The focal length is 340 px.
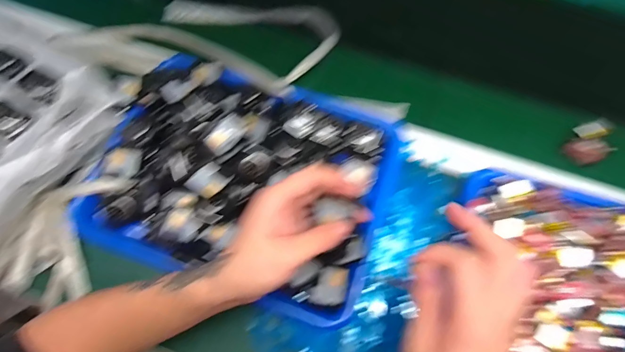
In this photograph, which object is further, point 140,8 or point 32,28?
point 140,8

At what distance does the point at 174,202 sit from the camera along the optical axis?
38.1 cm

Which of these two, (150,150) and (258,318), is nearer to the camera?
(258,318)

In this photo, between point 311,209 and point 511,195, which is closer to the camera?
point 311,209

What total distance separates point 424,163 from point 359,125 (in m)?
0.097

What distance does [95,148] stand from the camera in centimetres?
41.6

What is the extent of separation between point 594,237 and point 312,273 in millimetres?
273

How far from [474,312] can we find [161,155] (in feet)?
1.138

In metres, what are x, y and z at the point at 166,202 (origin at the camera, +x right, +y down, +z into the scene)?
(-0.160, 0.029, 0.378)

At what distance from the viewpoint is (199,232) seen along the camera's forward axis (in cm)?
36.1

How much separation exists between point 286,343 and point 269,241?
0.155 meters

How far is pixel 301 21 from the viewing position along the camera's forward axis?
49.5 centimetres

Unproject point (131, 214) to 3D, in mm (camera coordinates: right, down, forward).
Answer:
(-210, 45, 400)

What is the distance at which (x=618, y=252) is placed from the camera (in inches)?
12.58

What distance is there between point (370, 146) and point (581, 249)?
225mm

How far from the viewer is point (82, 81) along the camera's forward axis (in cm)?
38.2

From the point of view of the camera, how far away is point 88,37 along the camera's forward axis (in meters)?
0.458

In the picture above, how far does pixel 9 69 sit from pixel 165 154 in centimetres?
19.0

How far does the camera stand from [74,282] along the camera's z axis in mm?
385

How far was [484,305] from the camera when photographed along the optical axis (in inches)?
8.51

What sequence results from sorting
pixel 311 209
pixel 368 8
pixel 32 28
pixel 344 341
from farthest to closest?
pixel 368 8 → pixel 32 28 → pixel 344 341 → pixel 311 209

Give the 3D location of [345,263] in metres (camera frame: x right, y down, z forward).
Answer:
(0.034, 0.090, 0.356)

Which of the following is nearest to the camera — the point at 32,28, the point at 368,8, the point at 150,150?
the point at 150,150
